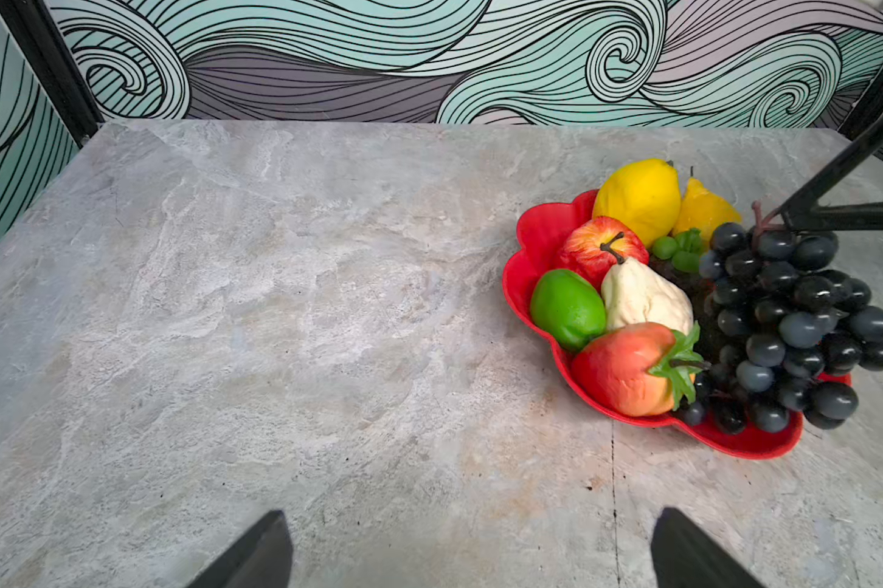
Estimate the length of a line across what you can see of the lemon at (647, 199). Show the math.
Actual size ≈ 6.6 cm
Opposite edges: (609, 177), (677, 217)
Size in pixels = √((677 − 609)² + (217 − 177)²) = 79 px
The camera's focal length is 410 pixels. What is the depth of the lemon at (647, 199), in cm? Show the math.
Depth = focal length × actual size / size in pixels = 410 × 6.6 / 79 = 34.3 cm
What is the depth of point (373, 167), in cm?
49.4
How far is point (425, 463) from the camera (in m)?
0.263
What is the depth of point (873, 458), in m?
0.295
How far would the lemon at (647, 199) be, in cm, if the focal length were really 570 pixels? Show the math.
Depth = focal length × actual size / size in pixels = 570 × 6.6 / 79 = 47.6 cm
